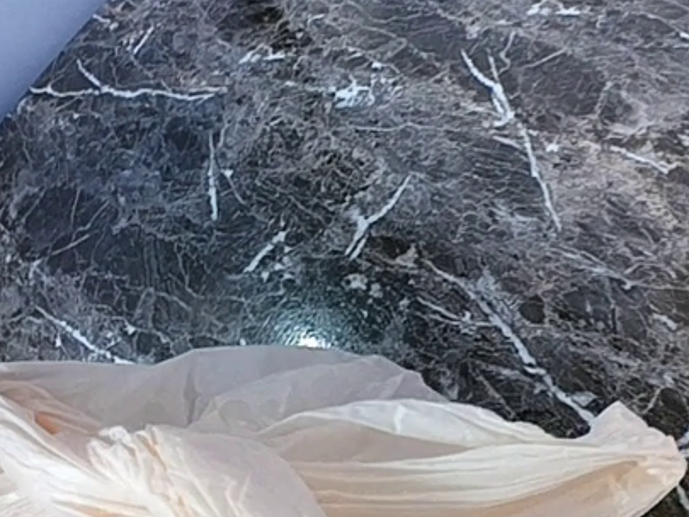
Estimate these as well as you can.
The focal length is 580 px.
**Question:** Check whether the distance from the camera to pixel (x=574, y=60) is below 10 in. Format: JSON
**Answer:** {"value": false}

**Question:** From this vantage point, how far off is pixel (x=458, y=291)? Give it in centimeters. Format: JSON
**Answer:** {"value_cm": 34.6}

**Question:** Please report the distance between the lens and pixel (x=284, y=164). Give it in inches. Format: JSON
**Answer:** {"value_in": 16.8}

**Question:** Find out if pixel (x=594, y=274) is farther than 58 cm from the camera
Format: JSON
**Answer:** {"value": false}

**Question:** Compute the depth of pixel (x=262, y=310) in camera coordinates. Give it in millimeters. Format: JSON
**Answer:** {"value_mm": 377}

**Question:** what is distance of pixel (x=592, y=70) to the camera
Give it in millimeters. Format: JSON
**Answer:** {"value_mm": 392}

